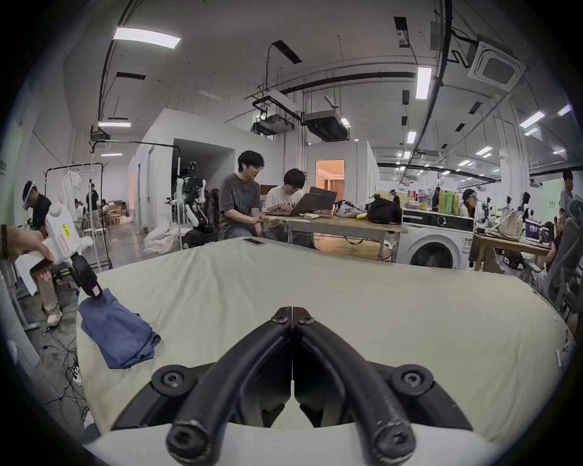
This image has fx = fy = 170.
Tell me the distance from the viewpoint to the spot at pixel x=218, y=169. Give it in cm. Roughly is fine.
Roughly 491 centimeters
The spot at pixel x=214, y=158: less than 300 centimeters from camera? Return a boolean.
False
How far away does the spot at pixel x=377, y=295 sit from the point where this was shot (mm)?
Roughly 494 millimeters
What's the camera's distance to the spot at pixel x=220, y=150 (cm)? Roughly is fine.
Roughly 431 centimeters
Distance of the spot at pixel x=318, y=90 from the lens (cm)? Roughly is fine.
Roughly 472 centimeters
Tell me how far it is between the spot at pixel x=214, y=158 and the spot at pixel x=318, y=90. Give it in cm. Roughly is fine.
Roughly 433 centimeters
